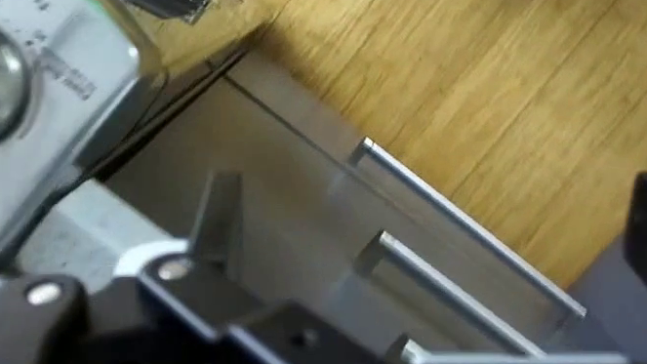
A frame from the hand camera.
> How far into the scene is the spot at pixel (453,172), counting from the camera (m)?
1.230 meters
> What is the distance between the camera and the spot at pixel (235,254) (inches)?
5.4 inches
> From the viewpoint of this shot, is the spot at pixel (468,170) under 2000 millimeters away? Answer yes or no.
yes
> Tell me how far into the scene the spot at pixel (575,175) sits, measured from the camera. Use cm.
123.3 centimeters
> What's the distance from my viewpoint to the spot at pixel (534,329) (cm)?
80.0 centimeters
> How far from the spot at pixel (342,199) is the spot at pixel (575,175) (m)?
0.688 meters
